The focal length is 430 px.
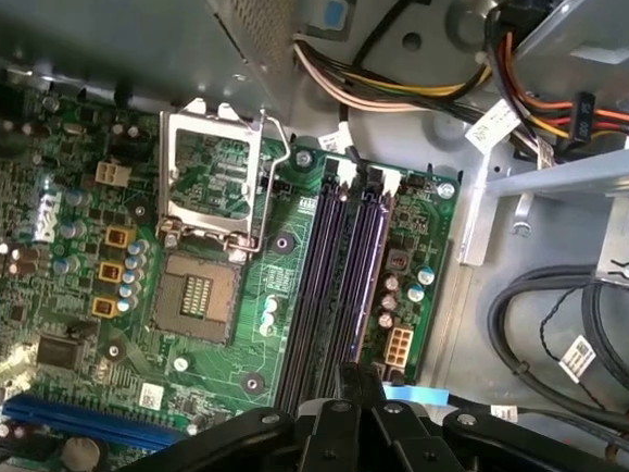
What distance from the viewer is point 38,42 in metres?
0.165

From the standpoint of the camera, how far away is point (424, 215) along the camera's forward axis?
0.214 m

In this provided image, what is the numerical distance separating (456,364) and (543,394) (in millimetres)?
44

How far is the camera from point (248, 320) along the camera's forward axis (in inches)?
8.74

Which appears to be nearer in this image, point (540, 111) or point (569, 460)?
point (569, 460)

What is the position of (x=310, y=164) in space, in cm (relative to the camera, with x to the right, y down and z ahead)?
(-0.2, -3.6, 21.6)

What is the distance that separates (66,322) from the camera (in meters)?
0.229

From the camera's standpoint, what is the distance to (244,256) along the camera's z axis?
21.9 centimetres

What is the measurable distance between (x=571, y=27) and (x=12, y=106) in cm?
24.4

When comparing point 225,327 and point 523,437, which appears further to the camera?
point 225,327

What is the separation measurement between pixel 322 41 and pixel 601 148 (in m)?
0.146

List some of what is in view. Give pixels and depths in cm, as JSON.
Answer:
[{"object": "ram", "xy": [368, 272], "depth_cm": 20.6}]

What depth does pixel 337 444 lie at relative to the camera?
92mm

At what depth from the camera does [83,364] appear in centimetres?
22.9

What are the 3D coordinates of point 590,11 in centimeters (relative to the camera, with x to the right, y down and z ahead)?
(8.4, -6.8, 12.7)

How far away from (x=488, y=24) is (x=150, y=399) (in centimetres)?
23.4

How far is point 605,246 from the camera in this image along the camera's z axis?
16.7 cm

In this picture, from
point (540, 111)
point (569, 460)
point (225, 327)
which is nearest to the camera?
point (569, 460)
